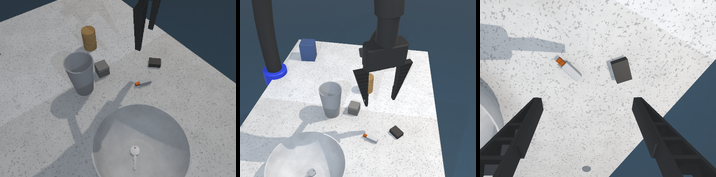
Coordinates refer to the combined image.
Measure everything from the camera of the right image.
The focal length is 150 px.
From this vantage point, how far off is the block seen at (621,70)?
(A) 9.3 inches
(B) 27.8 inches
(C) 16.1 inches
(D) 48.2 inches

(A)

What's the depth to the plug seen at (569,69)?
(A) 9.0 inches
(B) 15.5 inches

(A)

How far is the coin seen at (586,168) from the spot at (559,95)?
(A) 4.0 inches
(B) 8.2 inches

(B)

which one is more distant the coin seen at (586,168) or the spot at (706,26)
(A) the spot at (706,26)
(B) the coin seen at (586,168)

(B)

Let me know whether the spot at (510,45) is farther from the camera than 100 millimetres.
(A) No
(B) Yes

(B)

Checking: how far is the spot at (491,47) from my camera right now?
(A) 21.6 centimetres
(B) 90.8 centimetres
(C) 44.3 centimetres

(A)

